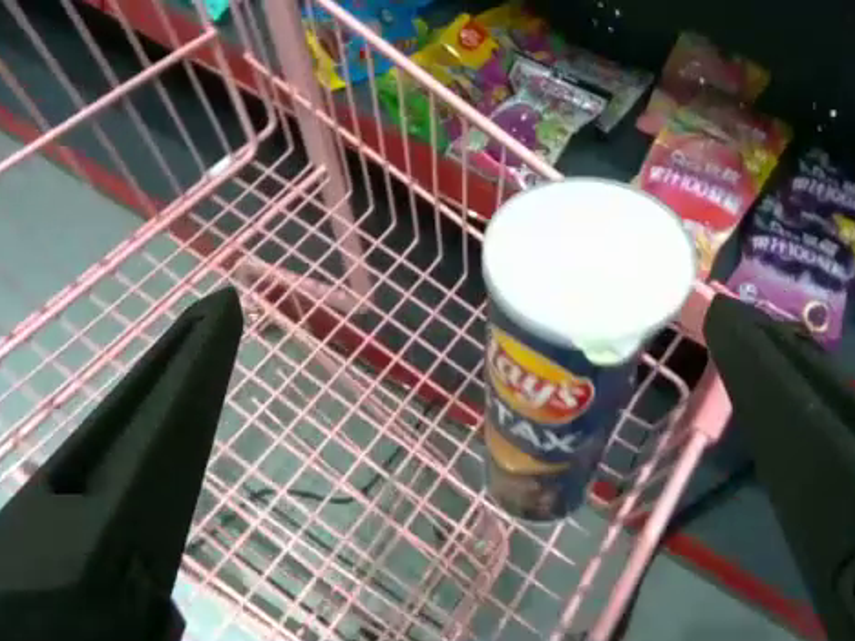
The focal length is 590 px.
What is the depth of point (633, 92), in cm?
66.6
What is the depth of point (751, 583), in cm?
83.6
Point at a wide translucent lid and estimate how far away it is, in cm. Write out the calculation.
Position in the image: (589, 265)
Edges: (501, 206), (672, 315)
Apparent size = √((672 - 501)² + (315 - 206)²) = 203 px
True size ≈ 6.6 cm
Distance from the camera = focal length · true size / apparent size = 590 · 6.6 / 203 = 19.2 cm
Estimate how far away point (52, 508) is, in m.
0.07
